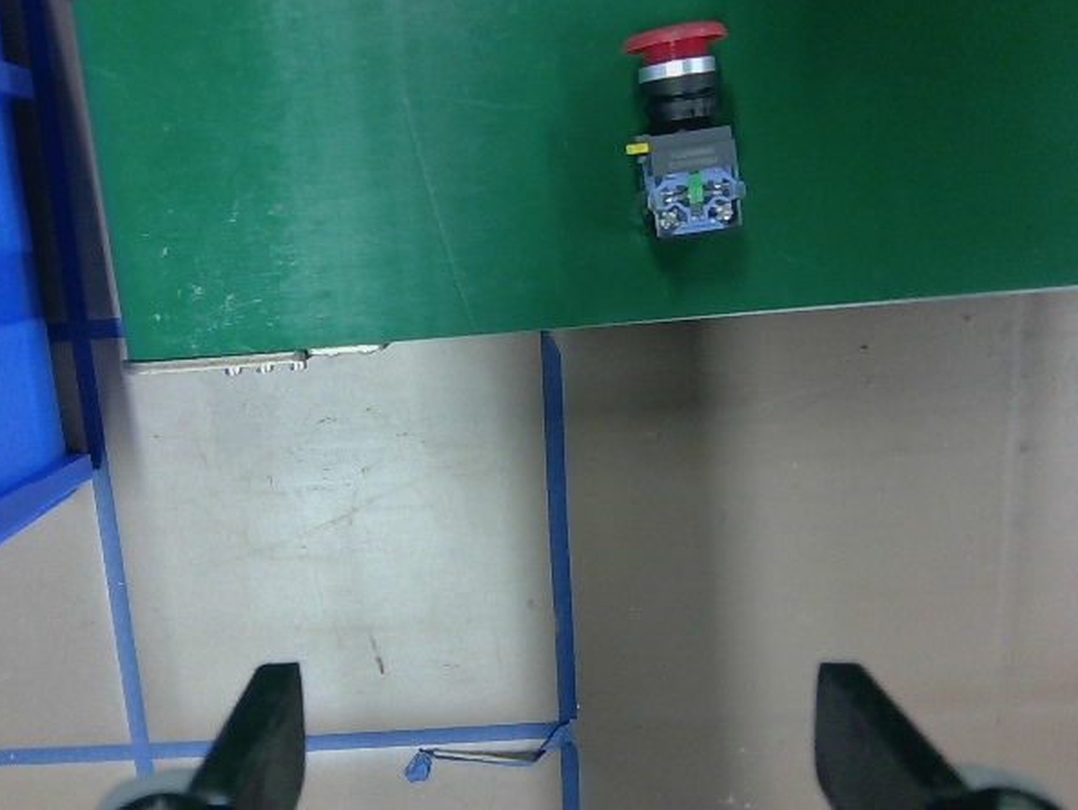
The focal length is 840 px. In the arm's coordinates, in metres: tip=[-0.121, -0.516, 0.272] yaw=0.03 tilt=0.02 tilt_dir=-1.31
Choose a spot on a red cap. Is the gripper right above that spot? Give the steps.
Red cap: pixel (672, 42)
Going straight down, the gripper lands at: (527, 417)
Gap right in the picture ≈ 0.056 m
Gap up in the picture ≈ 0.162 m
Picture right, in the arm's axes = (cos(yaw), sin(yaw)) = (cos(0.03), sin(0.03)) = (1.000, 0.030)
Picture up, in the arm's axes = (-sin(yaw), cos(yaw)) = (-0.030, 1.000)
Move = gap right × picture right + gap up × picture up = 0.056 × (1.000, 0.030) + 0.162 × (-0.030, 1.000) = (0.051, 0.164) m
Target = tip + move = (-0.121, -0.516) + (0.051, 0.164) = (-0.070, -0.352) m
Distance to move = √(0.051² + 0.164²) = 0.172 m
Lined up (within 0.02 m)? 0.172 ≥ 0.02, so no
